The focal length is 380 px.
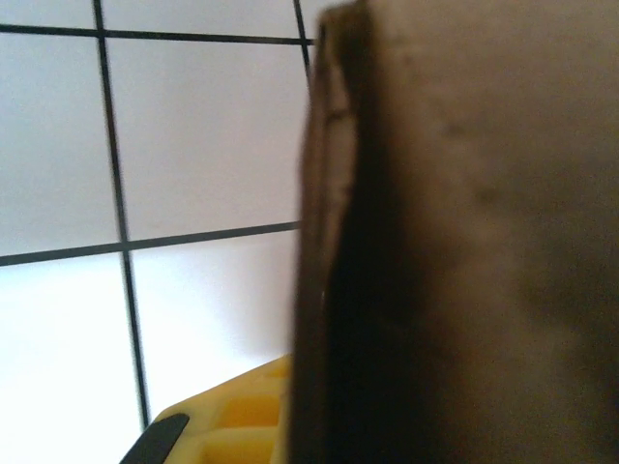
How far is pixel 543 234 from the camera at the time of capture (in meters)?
0.178

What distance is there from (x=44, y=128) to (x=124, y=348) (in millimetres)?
101

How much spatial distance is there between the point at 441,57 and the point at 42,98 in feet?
0.667

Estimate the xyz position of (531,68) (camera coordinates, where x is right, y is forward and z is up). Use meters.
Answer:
(0.128, 0.217, 0.095)

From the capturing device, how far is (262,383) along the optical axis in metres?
0.075

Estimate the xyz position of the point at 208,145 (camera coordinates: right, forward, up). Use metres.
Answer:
(-0.048, 0.184, 0.043)

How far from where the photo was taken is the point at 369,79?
20.6 centimetres

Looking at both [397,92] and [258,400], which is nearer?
[258,400]

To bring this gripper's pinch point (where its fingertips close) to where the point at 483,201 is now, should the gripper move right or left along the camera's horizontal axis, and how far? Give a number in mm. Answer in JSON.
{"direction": "right", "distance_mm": 83}

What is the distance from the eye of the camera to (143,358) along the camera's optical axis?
0.162m

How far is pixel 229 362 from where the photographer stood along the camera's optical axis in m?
0.172

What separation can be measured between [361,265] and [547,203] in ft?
0.329

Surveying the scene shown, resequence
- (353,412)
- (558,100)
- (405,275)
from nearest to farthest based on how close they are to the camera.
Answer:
(353,412)
(405,275)
(558,100)

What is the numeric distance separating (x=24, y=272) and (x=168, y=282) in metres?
0.056

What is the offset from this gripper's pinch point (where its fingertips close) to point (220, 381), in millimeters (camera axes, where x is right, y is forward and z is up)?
(-40, 76, -31)

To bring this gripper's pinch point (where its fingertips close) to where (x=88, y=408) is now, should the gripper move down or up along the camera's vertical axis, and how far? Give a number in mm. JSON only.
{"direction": "down", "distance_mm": 36}

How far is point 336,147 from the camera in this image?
190 mm

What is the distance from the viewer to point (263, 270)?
18.3 cm

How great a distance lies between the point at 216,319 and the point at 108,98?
0.112 metres

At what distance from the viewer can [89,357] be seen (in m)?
0.156

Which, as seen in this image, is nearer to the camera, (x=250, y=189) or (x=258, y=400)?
(x=258, y=400)

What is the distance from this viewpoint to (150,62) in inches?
7.12

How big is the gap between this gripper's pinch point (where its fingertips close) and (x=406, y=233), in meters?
0.097

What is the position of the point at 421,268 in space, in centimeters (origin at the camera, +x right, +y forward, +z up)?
(4.9, 16.7, -1.5)

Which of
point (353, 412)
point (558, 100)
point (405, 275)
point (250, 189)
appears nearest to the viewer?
point (353, 412)
